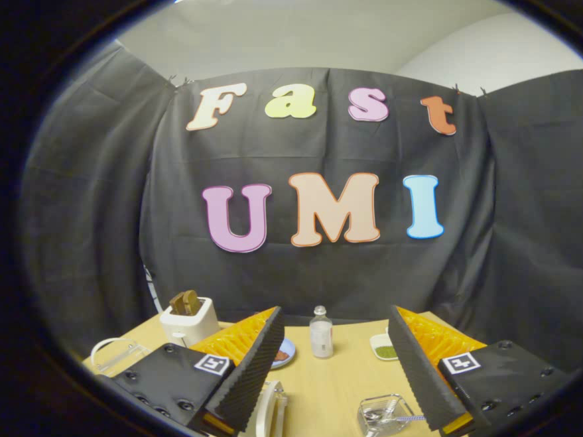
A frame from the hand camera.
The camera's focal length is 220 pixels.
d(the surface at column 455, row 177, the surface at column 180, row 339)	51 inches
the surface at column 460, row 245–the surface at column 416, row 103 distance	35 inches
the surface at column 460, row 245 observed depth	30 inches
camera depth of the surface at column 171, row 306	20 inches
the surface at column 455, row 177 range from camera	32 inches
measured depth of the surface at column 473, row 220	30 inches
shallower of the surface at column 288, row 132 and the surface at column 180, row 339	the surface at column 180, row 339
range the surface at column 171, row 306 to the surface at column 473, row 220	50 inches
